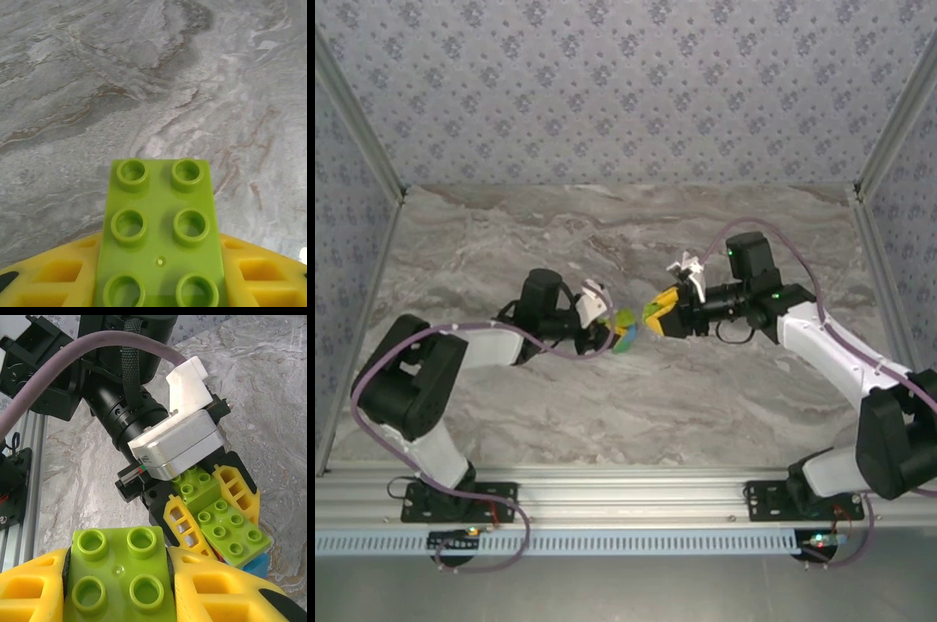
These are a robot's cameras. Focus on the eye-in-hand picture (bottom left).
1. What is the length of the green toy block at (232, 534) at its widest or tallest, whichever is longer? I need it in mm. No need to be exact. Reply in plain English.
48 millimeters or so.
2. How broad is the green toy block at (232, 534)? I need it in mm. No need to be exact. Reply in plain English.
roughly 33 millimeters
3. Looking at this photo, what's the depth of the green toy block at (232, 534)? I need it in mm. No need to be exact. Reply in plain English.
That's 183 millimeters.
